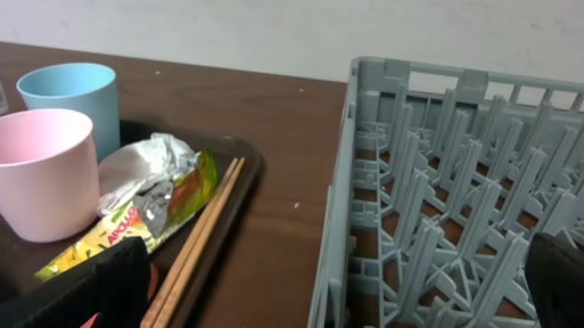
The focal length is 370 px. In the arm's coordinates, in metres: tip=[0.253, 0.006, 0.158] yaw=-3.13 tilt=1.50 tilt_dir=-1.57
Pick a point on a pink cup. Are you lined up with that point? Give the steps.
Pink cup: pixel (30, 171)
Going straight down, the gripper lands: below the image
Gap right in the image ≈ -0.193 m
Gap up in the image ≈ 0.124 m
Image right, in the arm's axes = (cos(yaw), sin(yaw)) = (cos(-3.13), sin(-3.13)) = (-1.000, -0.012)
Image up, in the arm's axes = (-sin(yaw), cos(yaw)) = (0.012, -1.000)
Move = gap right × image right + gap up × image up = -0.193 × (-1.000, -0.012) + 0.124 × (0.012, -1.000) = (0.194, -0.122) m
New position = tip + move = (0.253, 0.006) + (0.194, -0.122) = (0.447, -0.116) m
Distance to move = √(0.194² + (-0.122)²) = 0.229 m
Lined up (within 0.02 m)? 0.229 ≥ 0.02, so no
